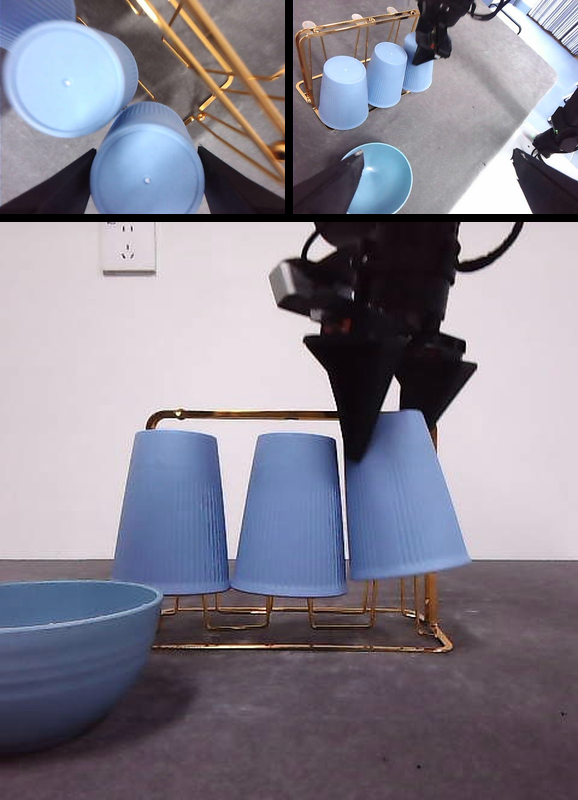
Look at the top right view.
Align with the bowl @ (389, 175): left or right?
left
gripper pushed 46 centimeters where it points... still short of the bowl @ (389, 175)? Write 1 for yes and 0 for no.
0
